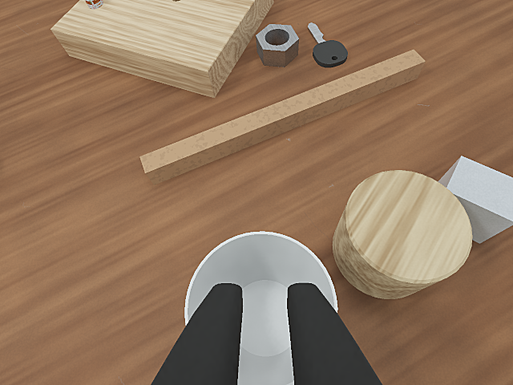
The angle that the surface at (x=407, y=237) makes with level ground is 0°.
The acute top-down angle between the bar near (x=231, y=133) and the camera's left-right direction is 24°.
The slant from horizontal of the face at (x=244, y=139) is 90°.
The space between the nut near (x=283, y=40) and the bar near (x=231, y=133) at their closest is 1.5 inches.
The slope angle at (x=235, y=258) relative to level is 79°.
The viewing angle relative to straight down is 27°.
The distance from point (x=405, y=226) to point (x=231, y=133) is 4.1 inches.
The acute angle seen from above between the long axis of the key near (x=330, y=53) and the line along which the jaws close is 71°.
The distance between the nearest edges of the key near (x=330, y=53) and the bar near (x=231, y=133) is 0.9 inches.
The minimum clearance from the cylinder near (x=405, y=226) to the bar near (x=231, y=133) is 2.5 inches.
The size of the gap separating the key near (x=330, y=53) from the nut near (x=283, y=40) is 0.4 inches.
